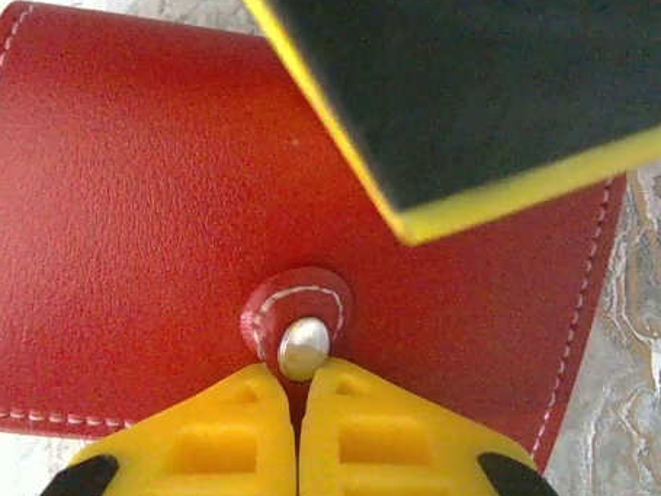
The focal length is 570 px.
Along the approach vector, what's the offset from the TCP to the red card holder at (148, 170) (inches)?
0.4
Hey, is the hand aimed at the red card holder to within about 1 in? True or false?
False
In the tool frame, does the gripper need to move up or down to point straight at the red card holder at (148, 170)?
up
